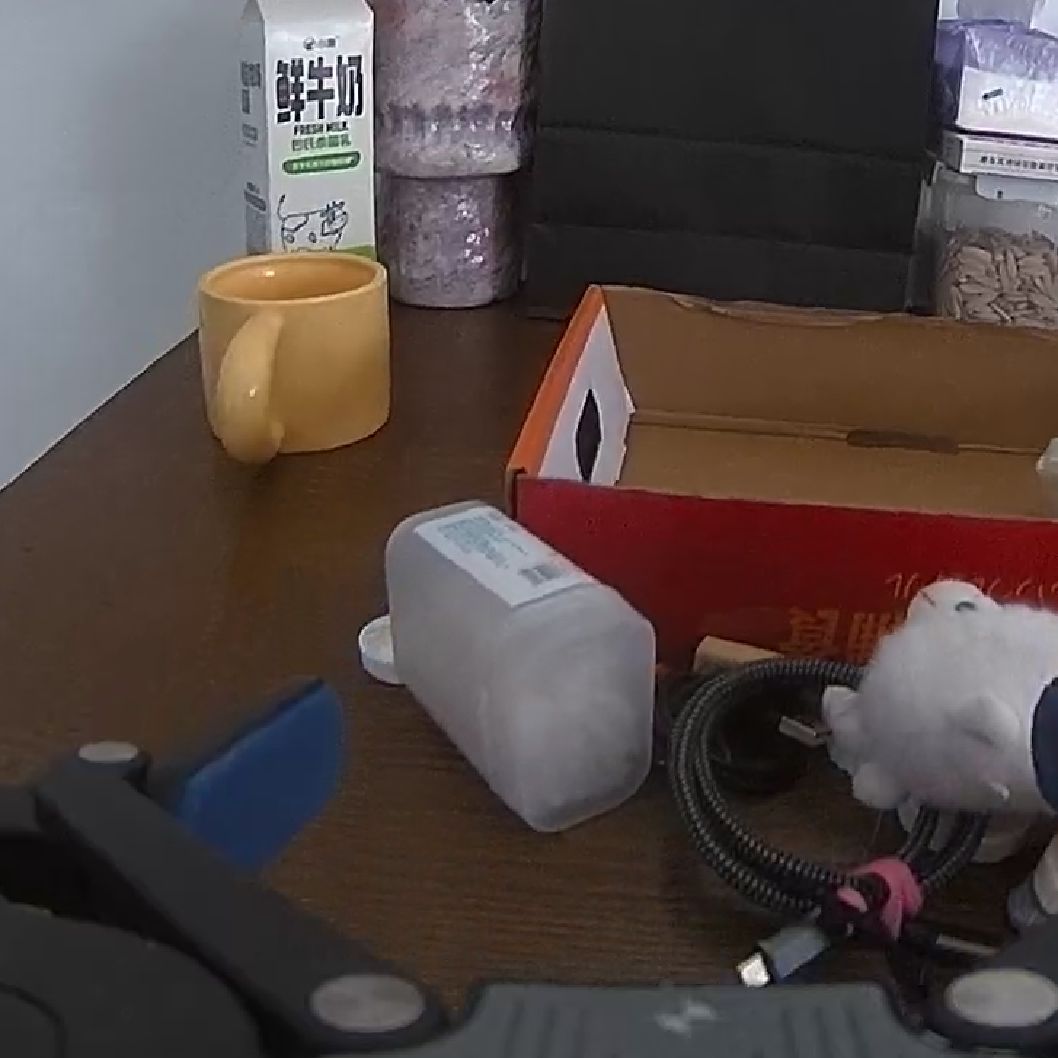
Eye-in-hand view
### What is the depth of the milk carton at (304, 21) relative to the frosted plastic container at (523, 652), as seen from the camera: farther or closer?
Farther.

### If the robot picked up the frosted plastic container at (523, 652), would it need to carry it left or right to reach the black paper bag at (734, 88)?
Right.

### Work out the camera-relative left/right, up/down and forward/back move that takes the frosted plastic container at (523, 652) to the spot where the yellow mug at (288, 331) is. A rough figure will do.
14 centimeters left, 10 centimeters up, 20 centimeters forward.

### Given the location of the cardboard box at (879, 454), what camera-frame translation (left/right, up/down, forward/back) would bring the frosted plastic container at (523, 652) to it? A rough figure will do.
14 centimeters right, 4 centimeters up, 28 centimeters forward.

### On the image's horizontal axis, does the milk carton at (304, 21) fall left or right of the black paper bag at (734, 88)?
Left.

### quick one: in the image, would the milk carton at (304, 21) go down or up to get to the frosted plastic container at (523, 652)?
Down.

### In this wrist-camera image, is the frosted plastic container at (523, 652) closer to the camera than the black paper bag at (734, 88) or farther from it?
Closer.

